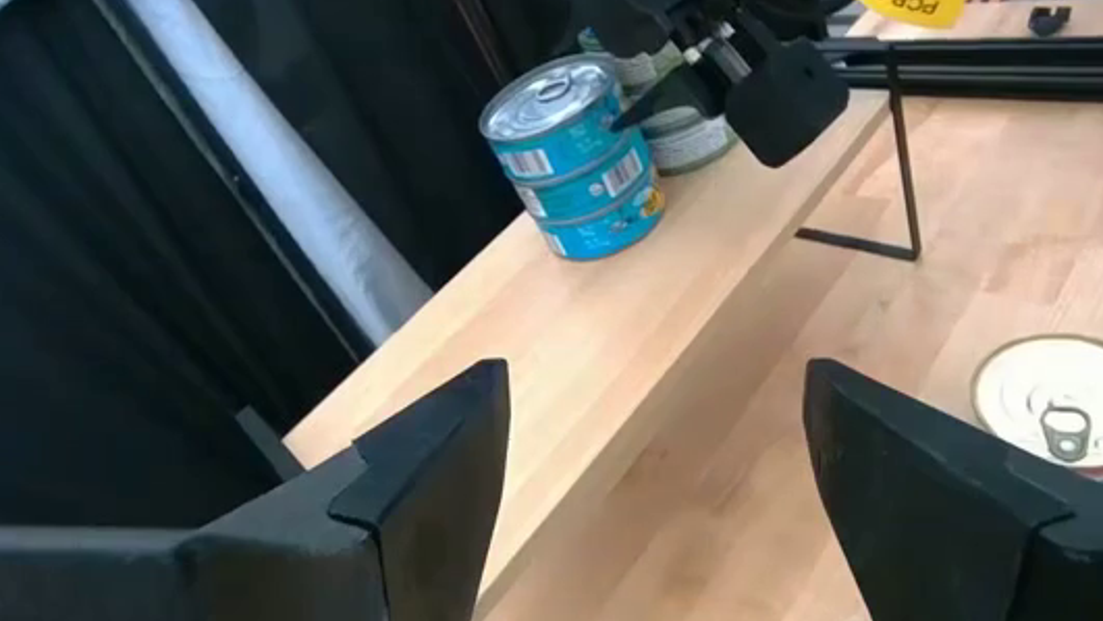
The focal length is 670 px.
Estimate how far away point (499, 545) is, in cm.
29.2
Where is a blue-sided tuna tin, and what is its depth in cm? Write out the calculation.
Pixel: (547, 117)
Edge pixels: (493, 148), (620, 90)
Apparent span = √((620 − 493)² + (148 − 90)²) = 140 px
Real span ≈ 7.7 cm
Distance from the camera = focal length × real span / apparent span = 670 × 7.7 / 140 = 36.9 cm
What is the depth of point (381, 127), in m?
1.280
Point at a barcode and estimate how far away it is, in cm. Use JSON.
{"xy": [626, 171], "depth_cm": 38.9}
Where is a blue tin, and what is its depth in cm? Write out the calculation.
Pixel: (570, 198)
Edge pixels: (528, 211), (648, 154)
Apparent span = √((648 − 528)² + (211 − 154)²) = 133 px
Real span ≈ 7.9 cm
Distance from the camera = focal length × real span / apparent span = 670 × 7.9 / 133 = 39.8 cm
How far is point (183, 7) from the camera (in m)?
0.984
